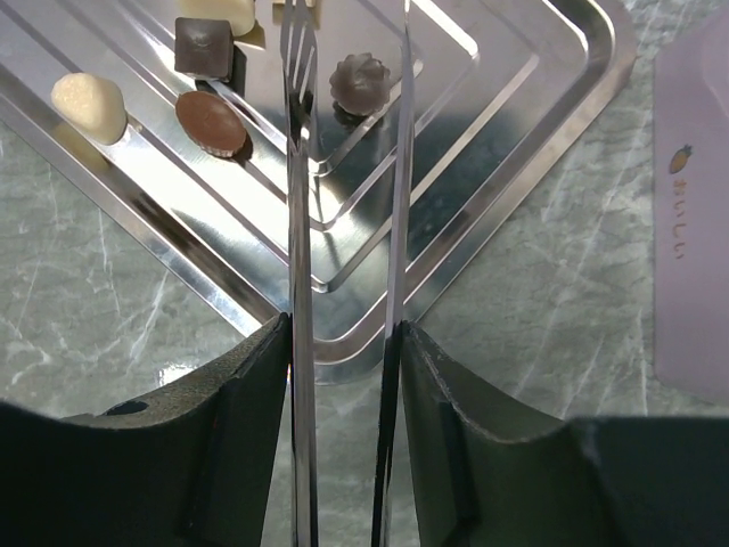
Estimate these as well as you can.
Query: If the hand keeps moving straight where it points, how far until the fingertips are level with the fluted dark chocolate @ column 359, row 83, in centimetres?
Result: Estimated 13.4 centimetres.
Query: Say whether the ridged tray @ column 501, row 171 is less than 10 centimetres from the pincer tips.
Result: no
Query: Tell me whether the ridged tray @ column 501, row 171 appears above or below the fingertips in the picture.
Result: The ridged tray @ column 501, row 171 appears above the fingertips in the picture.
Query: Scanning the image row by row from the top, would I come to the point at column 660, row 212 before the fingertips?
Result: Yes.
